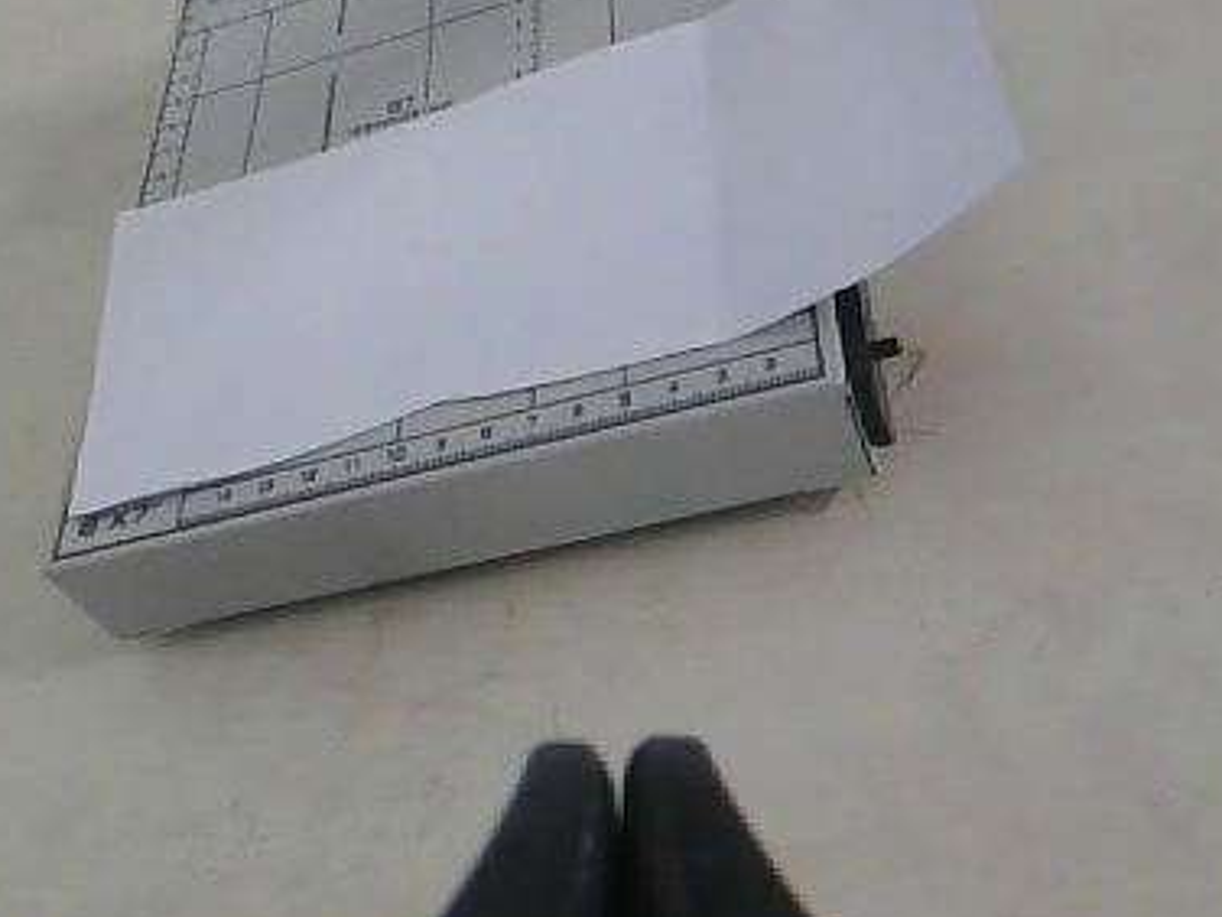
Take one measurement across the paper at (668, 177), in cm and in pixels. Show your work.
Physical size: about 21.4 cm
Edge pixels: (88, 417), (986, 47)
Size in the image = sqrt((986 - 88)^2 + (417 - 47)^2) = 971 px
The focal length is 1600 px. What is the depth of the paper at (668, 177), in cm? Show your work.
Distance from the camera = focal length * physical size / size in the image = 1600 * 21.4 / 971 = 35.3 cm
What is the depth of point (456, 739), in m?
0.330
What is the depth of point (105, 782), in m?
0.354
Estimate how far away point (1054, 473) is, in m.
0.321
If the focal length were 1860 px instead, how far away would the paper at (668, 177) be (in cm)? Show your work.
Distance from the camera = focal length * physical size / size in the image = 1860 * 21.4 / 971 = 41.0 cm
